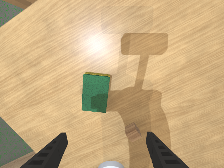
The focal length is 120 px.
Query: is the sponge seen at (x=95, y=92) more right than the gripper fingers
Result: no
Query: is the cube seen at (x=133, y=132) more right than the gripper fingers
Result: yes
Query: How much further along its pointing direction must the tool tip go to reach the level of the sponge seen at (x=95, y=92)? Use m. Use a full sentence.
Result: For the fingertips to be even with the sponge seen at (x=95, y=92), the arm must advance 0.14 m.
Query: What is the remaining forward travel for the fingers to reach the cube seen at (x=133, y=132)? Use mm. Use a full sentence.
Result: Along where the gripper points, the separation between its tips and the cube seen at (x=133, y=132) is 132 mm.
